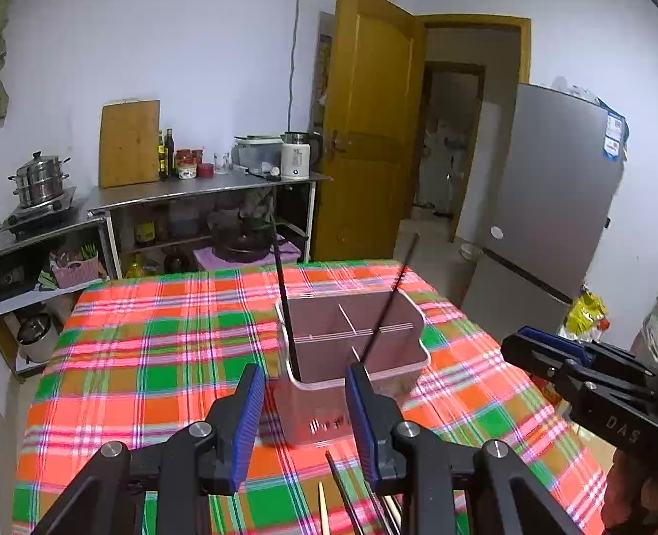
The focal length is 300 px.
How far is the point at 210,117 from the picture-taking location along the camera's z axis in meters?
1.44

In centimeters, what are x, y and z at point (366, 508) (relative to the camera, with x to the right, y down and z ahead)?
(4.3, 23.9, 23.0)

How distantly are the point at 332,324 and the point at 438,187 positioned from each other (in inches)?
155.81

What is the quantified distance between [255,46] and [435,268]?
2.14m

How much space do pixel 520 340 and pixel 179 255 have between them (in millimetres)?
1700

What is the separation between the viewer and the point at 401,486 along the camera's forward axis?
5.9cm

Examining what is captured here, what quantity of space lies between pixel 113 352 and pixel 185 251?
1.32 metres

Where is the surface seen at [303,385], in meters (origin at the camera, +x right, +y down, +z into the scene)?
(-0.021, 0.101, 0.245)

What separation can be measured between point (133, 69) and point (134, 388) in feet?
5.17

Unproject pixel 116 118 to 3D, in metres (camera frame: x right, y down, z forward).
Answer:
(-1.032, -0.781, 1.092)

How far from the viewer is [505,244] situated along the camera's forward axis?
3.719 ft

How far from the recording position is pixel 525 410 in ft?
1.14

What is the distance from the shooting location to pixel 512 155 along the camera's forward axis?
1.02 m

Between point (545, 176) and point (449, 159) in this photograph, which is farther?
point (449, 159)

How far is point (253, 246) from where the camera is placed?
1.51 meters

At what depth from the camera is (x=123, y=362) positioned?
335 mm

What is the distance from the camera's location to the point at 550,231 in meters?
0.95

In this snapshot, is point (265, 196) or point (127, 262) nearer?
point (127, 262)

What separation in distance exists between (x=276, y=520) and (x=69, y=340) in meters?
0.42

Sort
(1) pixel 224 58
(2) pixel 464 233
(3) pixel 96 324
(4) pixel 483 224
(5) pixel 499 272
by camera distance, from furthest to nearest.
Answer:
1. (2) pixel 464 233
2. (4) pixel 483 224
3. (1) pixel 224 58
4. (5) pixel 499 272
5. (3) pixel 96 324

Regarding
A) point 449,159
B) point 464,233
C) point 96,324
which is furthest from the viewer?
point 449,159

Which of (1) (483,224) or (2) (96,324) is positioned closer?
(2) (96,324)

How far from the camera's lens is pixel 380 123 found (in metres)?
1.75
